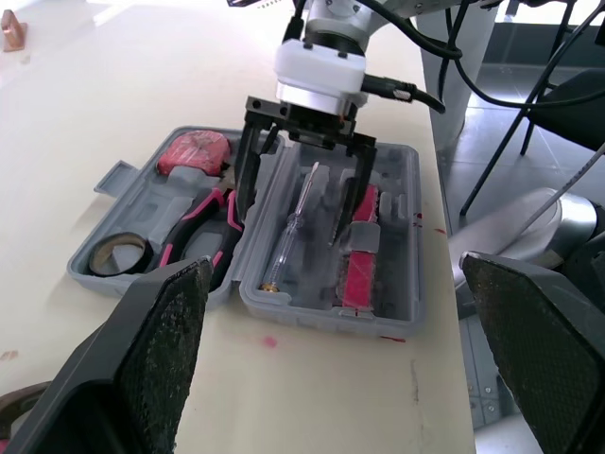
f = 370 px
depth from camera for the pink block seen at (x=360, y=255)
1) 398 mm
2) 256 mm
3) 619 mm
2
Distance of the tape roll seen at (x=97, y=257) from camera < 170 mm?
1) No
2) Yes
1
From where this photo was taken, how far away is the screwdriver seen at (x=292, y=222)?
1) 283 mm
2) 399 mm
1
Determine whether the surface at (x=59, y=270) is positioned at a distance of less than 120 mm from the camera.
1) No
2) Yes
1
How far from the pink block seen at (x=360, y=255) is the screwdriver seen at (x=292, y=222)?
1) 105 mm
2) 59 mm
2
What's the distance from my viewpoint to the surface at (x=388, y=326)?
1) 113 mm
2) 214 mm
2
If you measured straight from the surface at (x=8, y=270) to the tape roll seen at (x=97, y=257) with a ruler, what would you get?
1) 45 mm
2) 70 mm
2
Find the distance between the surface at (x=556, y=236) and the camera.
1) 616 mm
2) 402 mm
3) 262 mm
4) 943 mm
2
